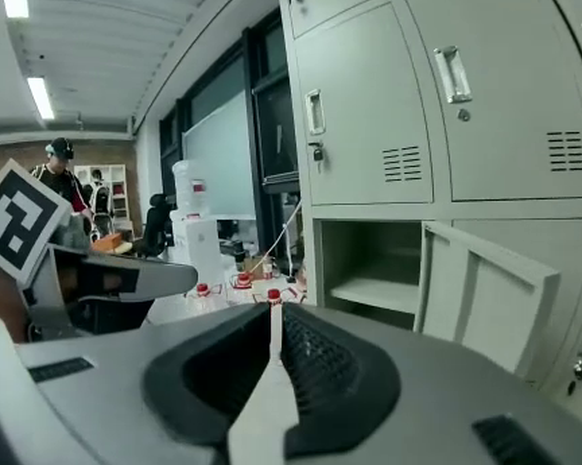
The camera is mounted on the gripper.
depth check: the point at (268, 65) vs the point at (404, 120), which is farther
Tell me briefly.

The point at (268, 65).

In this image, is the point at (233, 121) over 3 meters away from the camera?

nope

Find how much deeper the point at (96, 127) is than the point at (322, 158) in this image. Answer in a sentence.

I'd say 2.18 meters.

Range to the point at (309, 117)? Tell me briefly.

0.42 meters.

